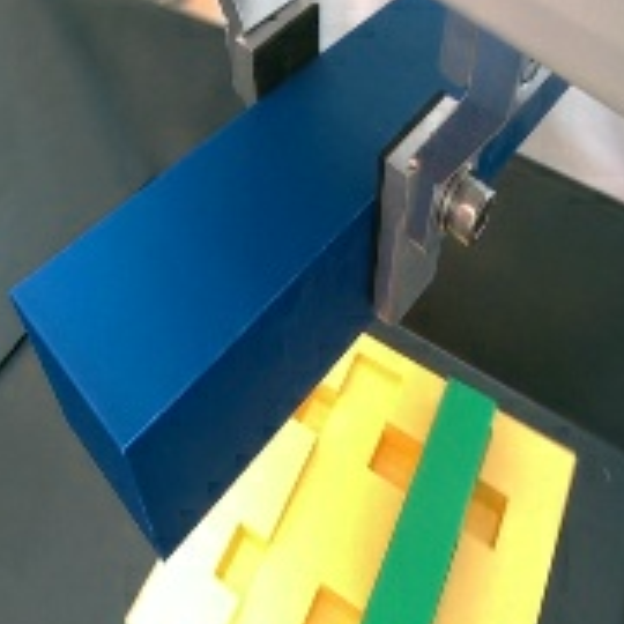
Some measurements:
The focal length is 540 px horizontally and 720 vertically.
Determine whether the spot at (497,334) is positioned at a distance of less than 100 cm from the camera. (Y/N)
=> Y.
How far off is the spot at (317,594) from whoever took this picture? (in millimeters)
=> 351 mm.
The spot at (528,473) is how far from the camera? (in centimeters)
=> 38.0 cm.
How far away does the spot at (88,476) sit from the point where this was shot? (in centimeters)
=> 43.8 cm.
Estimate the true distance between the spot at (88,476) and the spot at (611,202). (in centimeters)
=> 42.5 cm.
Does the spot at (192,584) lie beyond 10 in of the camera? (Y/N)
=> Y.
